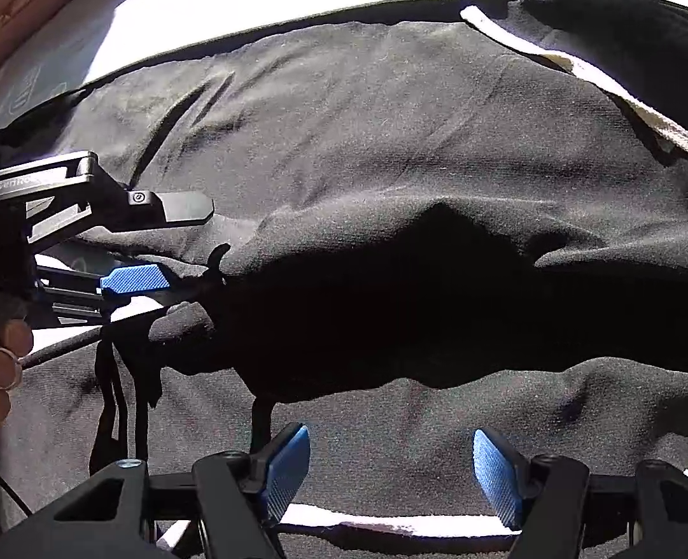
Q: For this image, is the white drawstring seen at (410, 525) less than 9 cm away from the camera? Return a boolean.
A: false
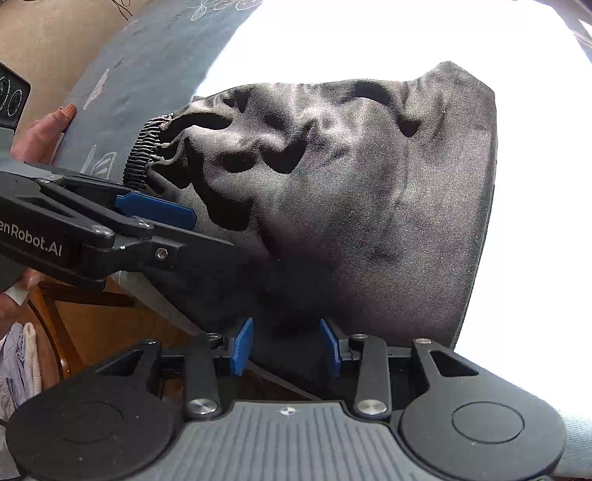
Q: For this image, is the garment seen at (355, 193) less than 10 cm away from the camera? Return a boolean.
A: false
